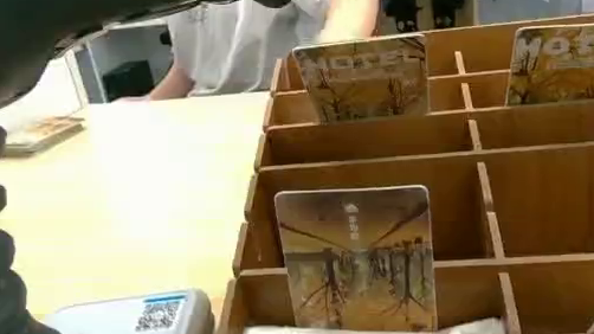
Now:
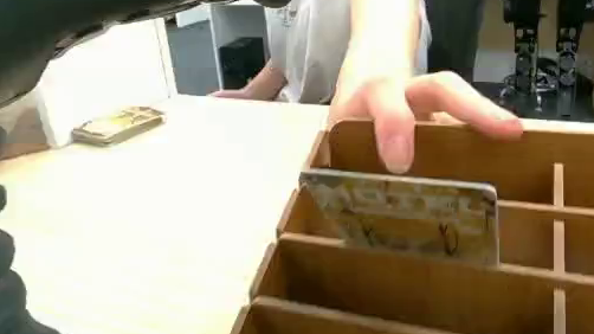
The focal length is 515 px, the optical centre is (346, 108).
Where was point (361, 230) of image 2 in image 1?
[332, 104]
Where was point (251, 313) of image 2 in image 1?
[259, 178]
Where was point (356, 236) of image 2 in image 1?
[328, 112]
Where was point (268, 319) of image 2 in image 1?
[278, 174]
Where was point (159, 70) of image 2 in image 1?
[69, 81]
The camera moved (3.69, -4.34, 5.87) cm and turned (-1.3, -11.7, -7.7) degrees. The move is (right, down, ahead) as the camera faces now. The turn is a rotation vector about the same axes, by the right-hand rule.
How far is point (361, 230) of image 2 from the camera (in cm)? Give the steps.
Same point in image 1: (332, 104)
Lens distortion: small
Without the rotation = (332, 104) rotated by (1.3, 11.7, 7.7) degrees = (439, 97)
Shift in y = 97 - 230 = -133 px
Pixels from centre = 97 - 108 = -11 px
Depth = (focal length * move down - pixels from centre * move ahead) / shift = (515 * (-4.34) - (-11) * 5.87) / (-133) = (-2235.1 - (-64.57)) / (-133) = -2170.53 / (-133) = 16.3 cm
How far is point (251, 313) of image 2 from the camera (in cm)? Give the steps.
Same point in image 1: (259, 178)
Lens distortion: small
Without the rotation = (259, 178) rotated by (1.3, 11.7, 7.7) degrees = (357, 160)
Shift in y = 160 - 313 = -153 px
Pixels from centre = 160 - 108 = 52 px
Depth = (focal length * move down - pixels from centre * move ahead) / shift = (515 * (-4.34) - 52 * 5.87) / (-153) = (-2235.1 - 305.24) / (-153) = -2540.34 / (-153) = 16.6 cm
